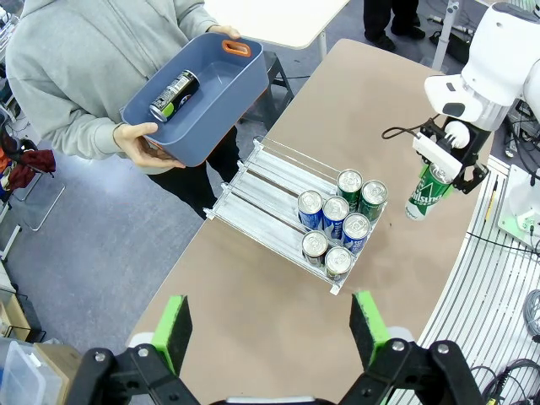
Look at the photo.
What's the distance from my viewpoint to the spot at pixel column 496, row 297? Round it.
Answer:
Roughly 67 centimetres
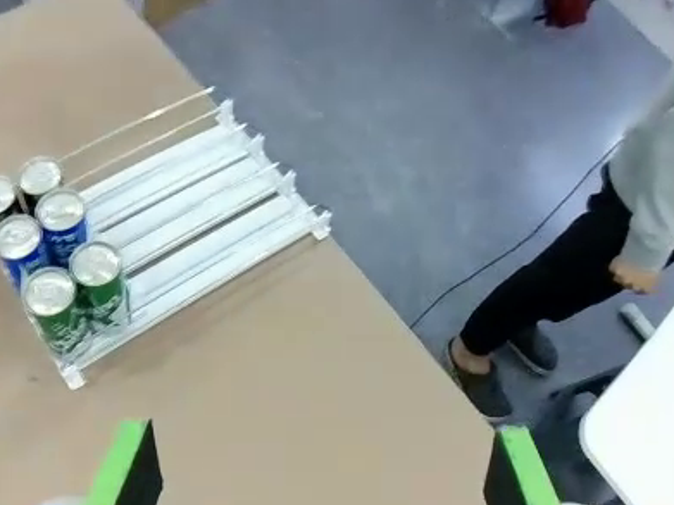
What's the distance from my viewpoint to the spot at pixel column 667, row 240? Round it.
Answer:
Roughly 87 centimetres
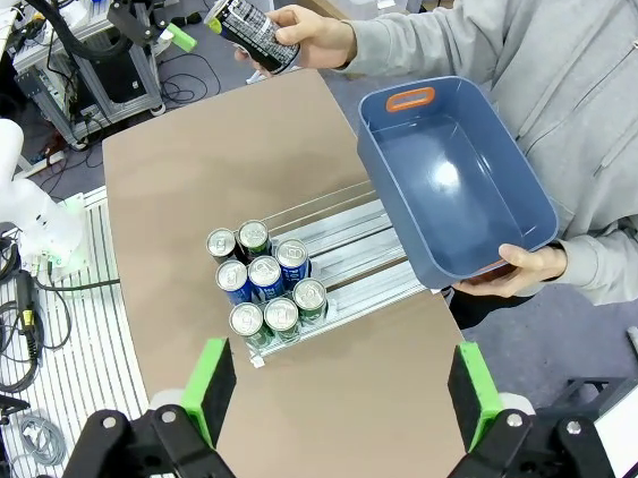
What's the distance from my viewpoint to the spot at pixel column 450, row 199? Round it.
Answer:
Roughly 58 centimetres
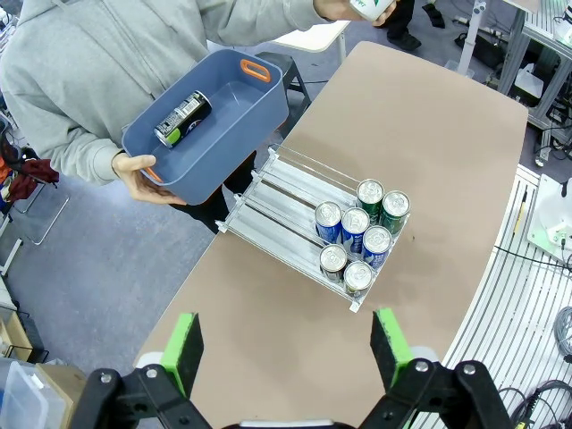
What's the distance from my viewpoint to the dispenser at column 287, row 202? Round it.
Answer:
Roughly 76 centimetres
